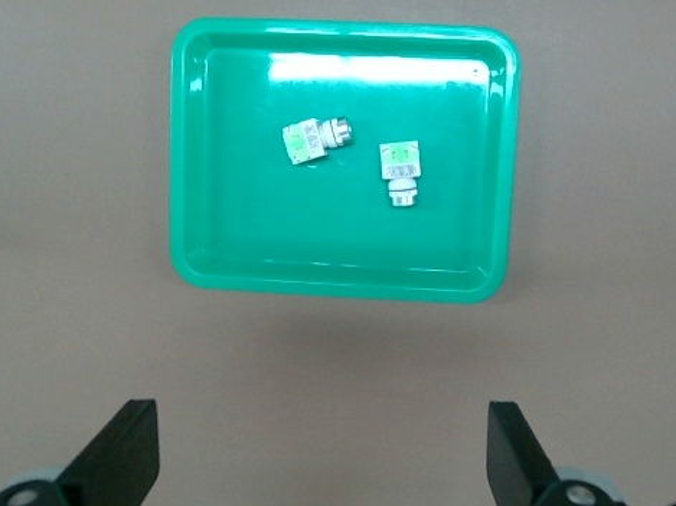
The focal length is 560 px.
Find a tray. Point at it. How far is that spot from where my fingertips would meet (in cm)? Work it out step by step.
Where the fingertips would meet: at (325, 413), depth ≈ 16.4 cm
Tray: at (261, 224), depth ≈ 57.8 cm
Forward = object depth − fingertip depth = 57.8 − 16.4 = 41.4 cm
Right of the fingertips ≈ -9.2 cm
Down from the fingertips ≈ -4.0 cm
Distance = √(forward² + right² + down²) = √(41.4² + (-9.2)² + (-4.0)²) = 42.6 cm
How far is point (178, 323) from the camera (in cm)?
59.5
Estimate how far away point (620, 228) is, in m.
0.56
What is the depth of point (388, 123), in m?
0.56
